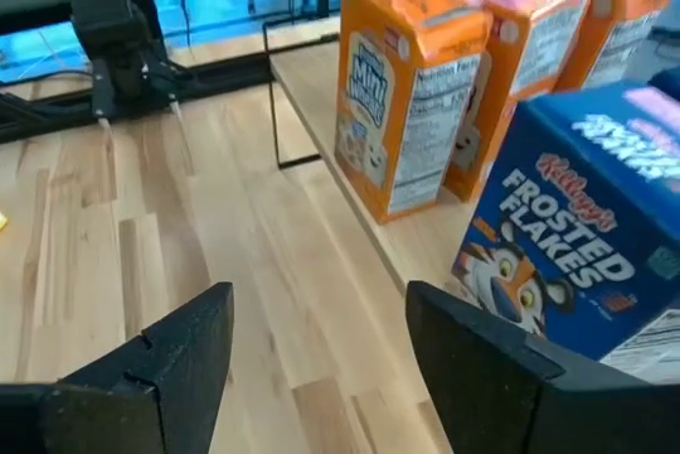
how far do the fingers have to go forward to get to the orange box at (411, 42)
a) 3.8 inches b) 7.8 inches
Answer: a
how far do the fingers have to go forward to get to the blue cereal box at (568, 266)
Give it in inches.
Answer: 0.9 inches
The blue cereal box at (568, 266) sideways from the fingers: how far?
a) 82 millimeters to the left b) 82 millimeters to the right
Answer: b
